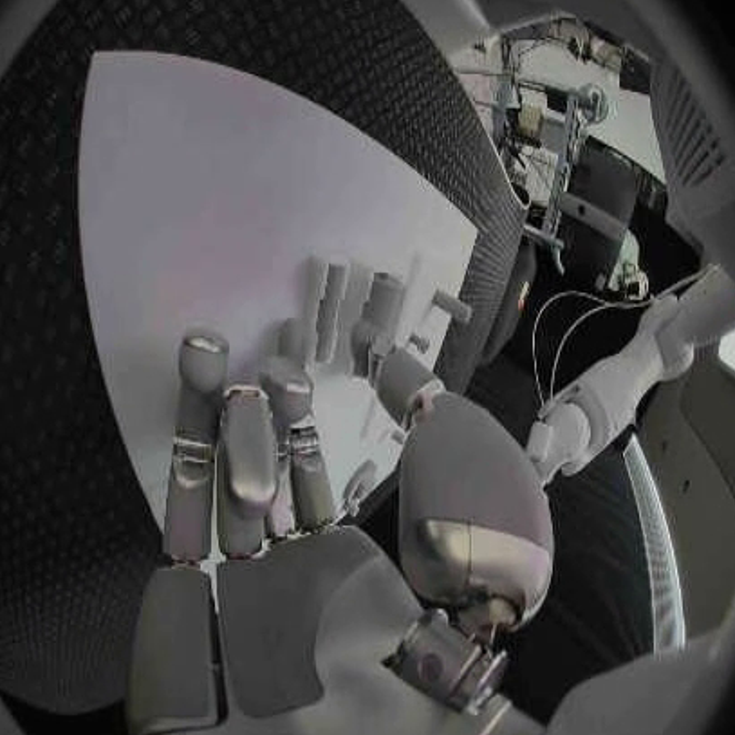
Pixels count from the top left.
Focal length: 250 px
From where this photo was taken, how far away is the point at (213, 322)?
Roughly 10.1 cm.

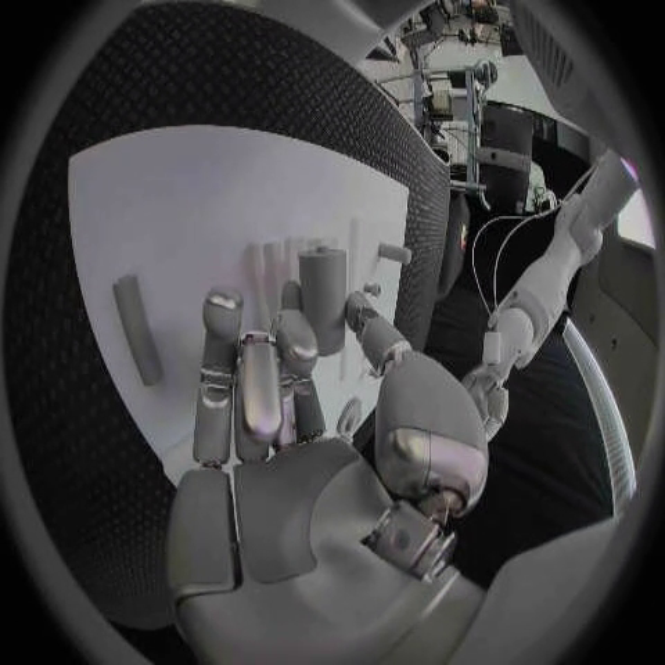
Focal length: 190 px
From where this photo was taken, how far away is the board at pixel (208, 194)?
Roughly 8.7 cm.

